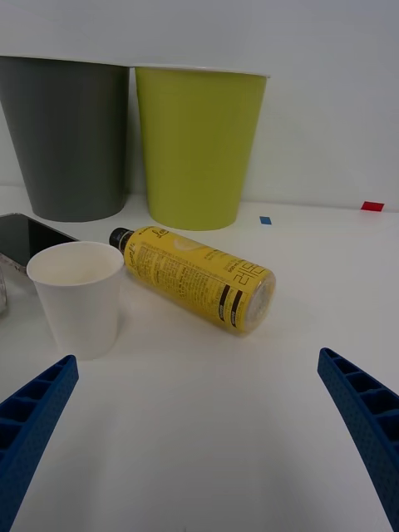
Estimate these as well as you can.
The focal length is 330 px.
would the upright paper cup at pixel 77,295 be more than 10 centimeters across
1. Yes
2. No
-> 2. No
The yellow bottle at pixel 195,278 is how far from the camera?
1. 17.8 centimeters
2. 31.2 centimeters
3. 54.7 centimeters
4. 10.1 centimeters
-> 2. 31.2 centimeters
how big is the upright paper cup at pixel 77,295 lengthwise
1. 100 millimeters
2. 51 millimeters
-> 1. 100 millimeters
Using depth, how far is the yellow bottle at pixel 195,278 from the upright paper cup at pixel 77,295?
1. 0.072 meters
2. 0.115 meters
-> 2. 0.115 meters
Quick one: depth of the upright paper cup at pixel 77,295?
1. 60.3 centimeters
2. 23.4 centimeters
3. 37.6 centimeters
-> 2. 23.4 centimeters
